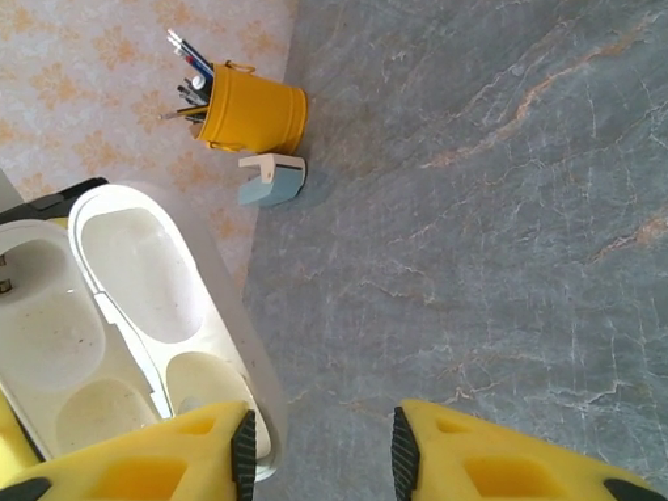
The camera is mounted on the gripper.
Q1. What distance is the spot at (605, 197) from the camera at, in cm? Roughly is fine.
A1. about 26 cm

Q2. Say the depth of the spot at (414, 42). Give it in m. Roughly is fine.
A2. about 0.43 m

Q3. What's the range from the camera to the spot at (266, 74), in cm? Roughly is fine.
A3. about 77 cm

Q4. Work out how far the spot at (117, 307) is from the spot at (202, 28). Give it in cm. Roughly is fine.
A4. about 71 cm

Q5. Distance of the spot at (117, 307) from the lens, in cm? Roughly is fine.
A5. about 10 cm

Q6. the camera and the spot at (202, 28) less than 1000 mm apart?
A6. yes

